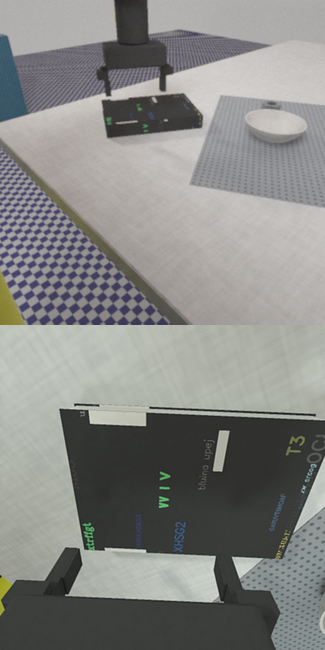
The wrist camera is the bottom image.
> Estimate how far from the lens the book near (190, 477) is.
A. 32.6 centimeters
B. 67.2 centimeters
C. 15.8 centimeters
C
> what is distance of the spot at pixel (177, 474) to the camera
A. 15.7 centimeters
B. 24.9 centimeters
A
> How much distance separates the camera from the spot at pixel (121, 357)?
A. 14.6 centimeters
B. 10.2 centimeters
A
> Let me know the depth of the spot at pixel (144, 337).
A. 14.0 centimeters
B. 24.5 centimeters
A
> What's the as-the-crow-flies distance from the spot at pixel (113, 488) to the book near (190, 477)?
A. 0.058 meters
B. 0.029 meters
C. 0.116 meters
A
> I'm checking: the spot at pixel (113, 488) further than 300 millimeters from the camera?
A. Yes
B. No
B
